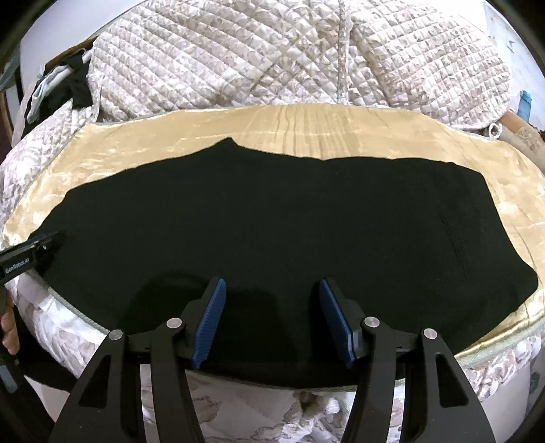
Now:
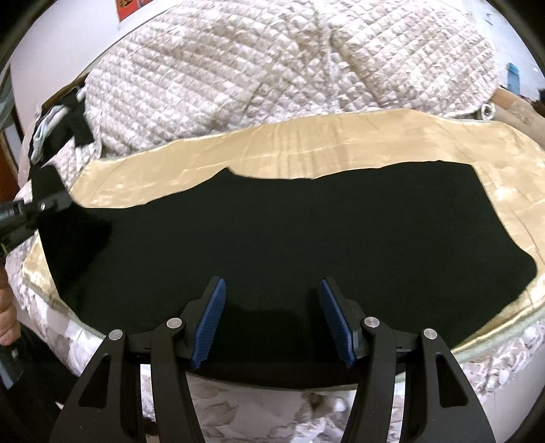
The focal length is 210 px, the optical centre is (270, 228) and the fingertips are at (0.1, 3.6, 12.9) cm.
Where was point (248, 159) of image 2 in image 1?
[251, 134]
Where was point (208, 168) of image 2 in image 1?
[208, 139]
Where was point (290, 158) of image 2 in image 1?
[297, 138]
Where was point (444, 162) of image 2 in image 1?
[455, 165]
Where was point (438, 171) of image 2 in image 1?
[449, 173]
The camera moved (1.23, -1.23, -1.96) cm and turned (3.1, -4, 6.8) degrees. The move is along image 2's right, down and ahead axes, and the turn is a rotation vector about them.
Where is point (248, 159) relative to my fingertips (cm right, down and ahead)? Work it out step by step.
In image 1: (251, 134)
Lens distortion: small
Without the rotation = (251, 134) rotated by (-3.1, 4, -6.8) degrees = (256, 150)
Parallax in y = 150 - 159 = -9 px, too small to triangulate
Estimated depth ≈ 32.2 cm
Right of the camera ≈ -3.6 cm
Down from the camera ≈ -10.9 cm
From the fingertips = (right, down, depth) - fingertips = (-3.6, -10.9, 32.2) - (0.1, 3.6, 12.9) = (-3.7, -14.5, 19.3) cm
Between the fingers? no
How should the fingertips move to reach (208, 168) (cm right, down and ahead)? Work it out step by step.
In image 1: (208, 139)
Lens distortion: small
Without the rotation = (208, 139) rotated by (-3.1, 4, -6.8) degrees = (216, 160)
Parallax in x = 216 - 208 = 8 px, too small to triangulate
Estimated depth ≈ 33.1 cm
Right of the camera ≈ -10.4 cm
Down from the camera ≈ -10.0 cm
From the fingertips = (right, down, depth) - fingertips = (-10.4, -10.0, 33.1) - (0.1, 3.6, 12.9) = (-10.5, -13.6, 20.2) cm
Between the fingers? no
